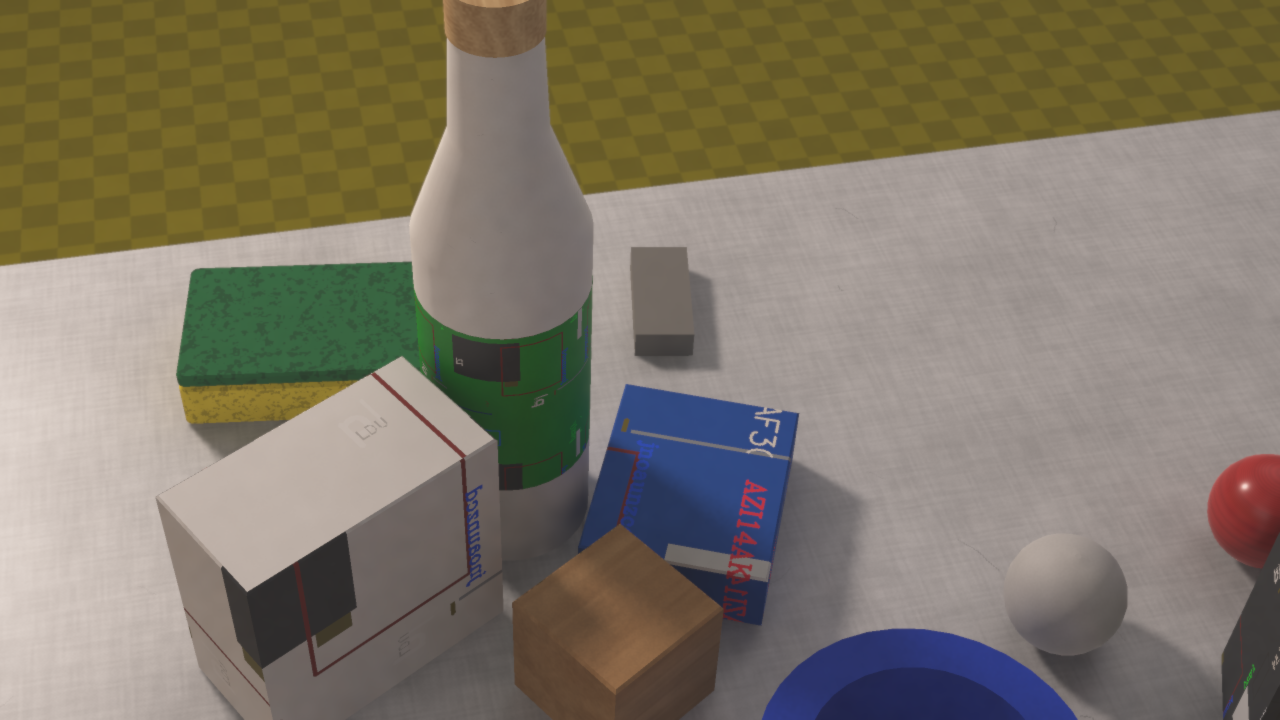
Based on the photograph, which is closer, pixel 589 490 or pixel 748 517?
pixel 748 517

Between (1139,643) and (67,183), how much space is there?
172.2 centimetres

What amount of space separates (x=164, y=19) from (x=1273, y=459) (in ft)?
6.459

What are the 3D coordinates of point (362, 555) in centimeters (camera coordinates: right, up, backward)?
(-8.7, -6.1, -53.4)

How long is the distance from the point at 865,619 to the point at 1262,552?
0.146 m

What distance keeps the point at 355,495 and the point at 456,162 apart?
4.26 inches

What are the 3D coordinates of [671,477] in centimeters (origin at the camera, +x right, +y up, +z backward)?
(1.2, -4.3, -62.8)

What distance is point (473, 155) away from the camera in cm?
51.8

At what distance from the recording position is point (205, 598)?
542mm

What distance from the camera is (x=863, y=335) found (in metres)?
0.724

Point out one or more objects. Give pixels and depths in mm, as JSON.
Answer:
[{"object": "box", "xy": [339, 549], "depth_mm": 523}, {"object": "sponge", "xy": [290, 336], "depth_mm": 673}]

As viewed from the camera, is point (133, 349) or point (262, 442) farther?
point (133, 349)

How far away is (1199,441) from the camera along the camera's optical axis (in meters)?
0.688

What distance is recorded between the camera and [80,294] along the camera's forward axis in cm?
72.6

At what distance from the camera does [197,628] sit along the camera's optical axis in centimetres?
56.9

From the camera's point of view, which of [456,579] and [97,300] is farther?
[97,300]

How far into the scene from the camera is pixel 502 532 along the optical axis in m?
0.621

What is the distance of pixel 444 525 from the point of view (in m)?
0.557
